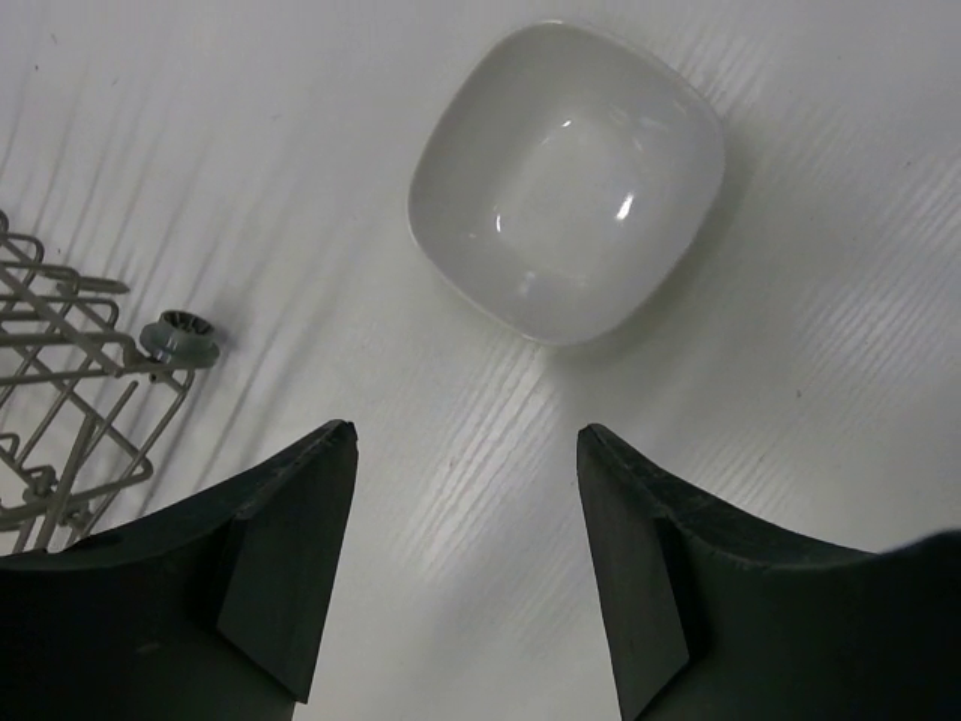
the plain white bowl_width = 0.102 metres
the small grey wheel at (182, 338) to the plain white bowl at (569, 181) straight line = 0.191 metres
